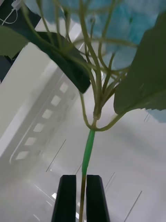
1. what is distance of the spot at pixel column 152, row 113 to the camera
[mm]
239mm.
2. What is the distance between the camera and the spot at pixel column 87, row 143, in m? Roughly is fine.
About 0.25m.
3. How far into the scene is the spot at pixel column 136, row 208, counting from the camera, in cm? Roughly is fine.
Depth: 22cm.
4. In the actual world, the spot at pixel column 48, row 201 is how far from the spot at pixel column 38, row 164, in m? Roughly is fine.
My estimate is 0.06m.
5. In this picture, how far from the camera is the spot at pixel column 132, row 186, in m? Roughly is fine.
It's about 0.23m away.
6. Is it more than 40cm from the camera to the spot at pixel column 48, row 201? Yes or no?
no
